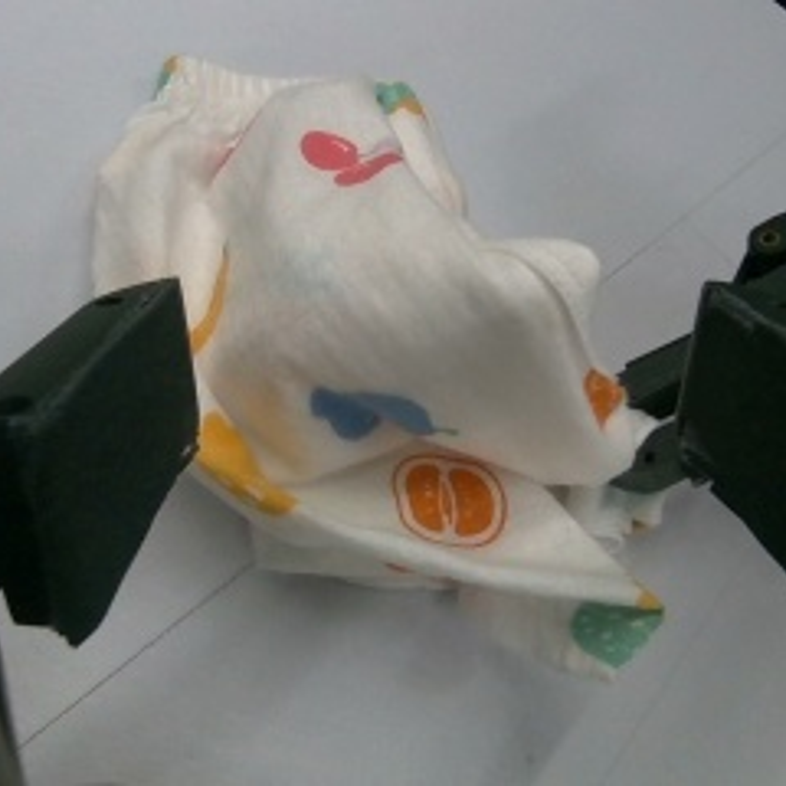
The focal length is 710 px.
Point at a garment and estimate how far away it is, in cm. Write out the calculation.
Location: (378, 293)
Edges: (250, 526), (505, 240)
Size in pixels = √((505 − 250)² + (526 − 240)²) = 383 px
Real size ≈ 7.5 cm
Distance from the camera = focal length × real size ÷ size in pixels = 710 × 7.5 ÷ 383 = 13.9 cm
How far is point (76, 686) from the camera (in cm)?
14.0
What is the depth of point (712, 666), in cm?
18.8
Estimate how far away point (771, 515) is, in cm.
9.2
